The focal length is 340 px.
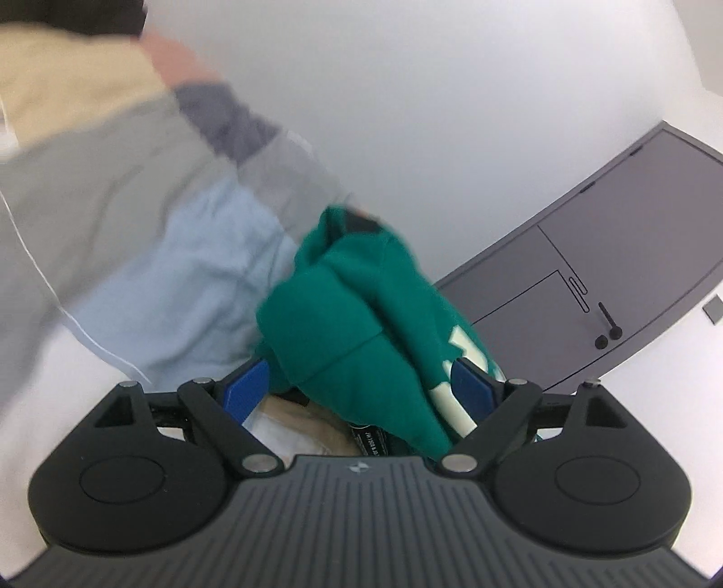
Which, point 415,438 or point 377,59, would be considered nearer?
point 415,438

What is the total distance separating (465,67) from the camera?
3.469 feet

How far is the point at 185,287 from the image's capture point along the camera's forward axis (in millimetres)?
242

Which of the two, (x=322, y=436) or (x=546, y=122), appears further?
(x=546, y=122)

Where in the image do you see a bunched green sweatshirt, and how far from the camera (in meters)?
(362, 317), 0.217 meters

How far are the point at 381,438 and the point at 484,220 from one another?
1.40 meters

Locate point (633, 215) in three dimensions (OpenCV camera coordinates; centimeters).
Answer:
(112.2, -29.2, 104.4)

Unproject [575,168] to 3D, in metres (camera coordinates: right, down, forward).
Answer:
(1.013, -0.554, 1.305)

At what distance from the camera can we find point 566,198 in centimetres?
137.3

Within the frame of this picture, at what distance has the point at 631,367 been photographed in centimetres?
79.0

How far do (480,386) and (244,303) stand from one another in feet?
0.76

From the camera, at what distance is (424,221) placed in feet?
4.86

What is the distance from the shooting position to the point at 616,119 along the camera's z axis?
112.1cm

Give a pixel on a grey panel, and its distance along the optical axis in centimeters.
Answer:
(610, 272), 102.6 centimeters

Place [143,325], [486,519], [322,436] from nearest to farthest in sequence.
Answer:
[486,519] → [143,325] → [322,436]

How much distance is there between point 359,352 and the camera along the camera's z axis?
8.23 inches

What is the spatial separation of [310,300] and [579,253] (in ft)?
4.42

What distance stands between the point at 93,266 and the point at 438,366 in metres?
0.26

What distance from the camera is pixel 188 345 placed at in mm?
223
